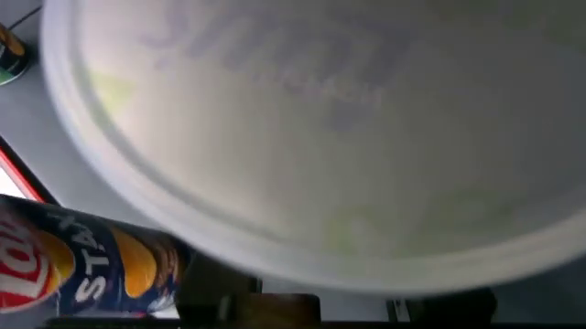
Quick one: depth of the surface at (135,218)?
26.8 centimeters

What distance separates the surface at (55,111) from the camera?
32.4 centimeters

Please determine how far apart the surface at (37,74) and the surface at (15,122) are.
6.4 centimeters

